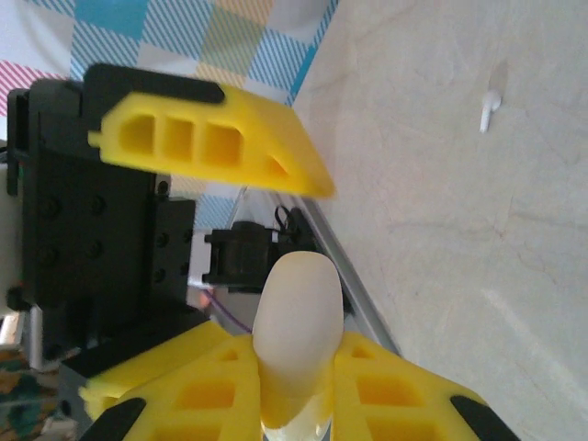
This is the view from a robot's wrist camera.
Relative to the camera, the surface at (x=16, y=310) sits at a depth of 12cm.
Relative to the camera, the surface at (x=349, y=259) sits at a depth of 45cm.
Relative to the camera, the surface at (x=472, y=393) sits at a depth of 6cm.
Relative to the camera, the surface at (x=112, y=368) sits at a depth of 12cm.
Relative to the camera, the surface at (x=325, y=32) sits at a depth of 62cm.
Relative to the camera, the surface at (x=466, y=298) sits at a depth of 31cm.
